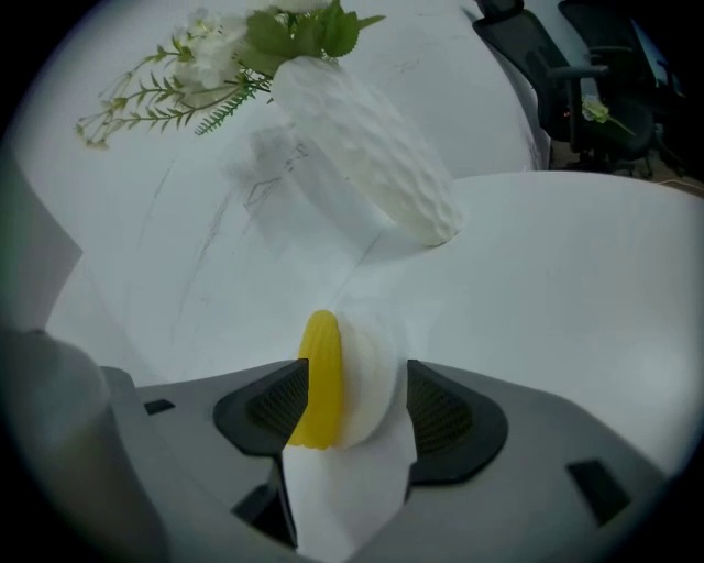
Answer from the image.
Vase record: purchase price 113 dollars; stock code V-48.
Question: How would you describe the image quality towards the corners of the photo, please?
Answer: Dark, with heavy vignetting

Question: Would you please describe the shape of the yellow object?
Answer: Elongated with a rounded top

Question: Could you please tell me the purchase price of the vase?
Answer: The purchase price of the vase is 113 dollars.

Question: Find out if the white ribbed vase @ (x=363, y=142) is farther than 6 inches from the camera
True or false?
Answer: False.

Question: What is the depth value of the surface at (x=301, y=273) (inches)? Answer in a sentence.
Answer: The z-distance from the camera to the surface at (x=301, y=273) is 9.7 inches.

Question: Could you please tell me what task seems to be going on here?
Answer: Gripping a yellow object

